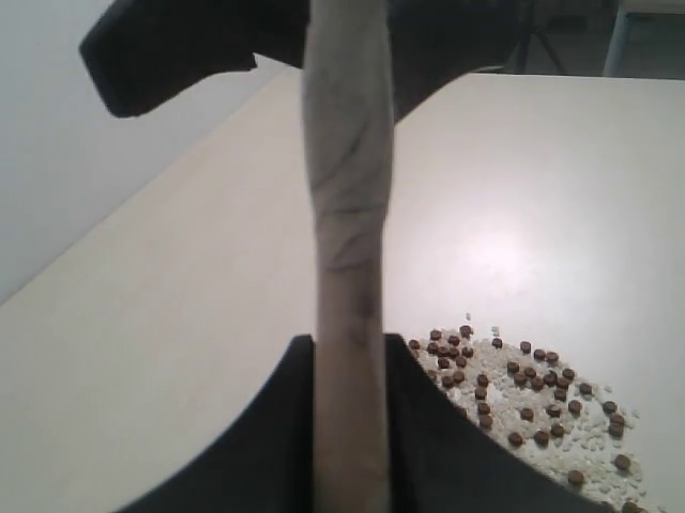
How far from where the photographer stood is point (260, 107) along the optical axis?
0.812 meters

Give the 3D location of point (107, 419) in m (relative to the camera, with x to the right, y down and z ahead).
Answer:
(-0.147, 0.118, 0.336)

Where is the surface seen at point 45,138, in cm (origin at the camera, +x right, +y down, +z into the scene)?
(-25.7, -8.2, 46.3)

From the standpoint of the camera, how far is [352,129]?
3.35 inches

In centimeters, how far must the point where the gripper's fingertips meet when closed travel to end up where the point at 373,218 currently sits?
4.7

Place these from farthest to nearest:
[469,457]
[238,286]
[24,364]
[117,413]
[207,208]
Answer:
[207,208] → [238,286] → [24,364] → [117,413] → [469,457]

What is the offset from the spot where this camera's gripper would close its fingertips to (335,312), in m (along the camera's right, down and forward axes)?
(-0.002, -0.019, -0.033)

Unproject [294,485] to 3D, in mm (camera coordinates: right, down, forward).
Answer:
(-6, 32, 67)

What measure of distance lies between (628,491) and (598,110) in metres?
0.589

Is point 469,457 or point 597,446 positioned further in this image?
point 597,446

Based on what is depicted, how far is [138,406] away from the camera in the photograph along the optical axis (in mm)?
343

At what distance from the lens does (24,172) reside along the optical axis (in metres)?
0.443

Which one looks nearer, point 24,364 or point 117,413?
point 117,413

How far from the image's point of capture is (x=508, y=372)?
0.353 metres

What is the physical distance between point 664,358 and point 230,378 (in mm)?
294

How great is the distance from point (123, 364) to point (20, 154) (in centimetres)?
20.4

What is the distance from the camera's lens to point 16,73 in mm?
431

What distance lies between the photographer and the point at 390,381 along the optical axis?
92mm

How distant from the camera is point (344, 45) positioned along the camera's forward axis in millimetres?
84

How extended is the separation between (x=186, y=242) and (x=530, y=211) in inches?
13.26

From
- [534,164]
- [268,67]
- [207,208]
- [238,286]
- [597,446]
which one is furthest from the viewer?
[268,67]

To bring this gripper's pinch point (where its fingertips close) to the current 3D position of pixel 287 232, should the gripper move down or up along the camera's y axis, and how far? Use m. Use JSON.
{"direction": "up", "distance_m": 0.032}

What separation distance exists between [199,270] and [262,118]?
1.210 ft

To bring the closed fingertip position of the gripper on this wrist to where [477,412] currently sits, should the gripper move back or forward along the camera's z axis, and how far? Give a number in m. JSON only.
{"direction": "forward", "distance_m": 0.208}

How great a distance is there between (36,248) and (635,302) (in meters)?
0.491

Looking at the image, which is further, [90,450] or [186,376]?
[186,376]

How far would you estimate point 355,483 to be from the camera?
0.265 feet
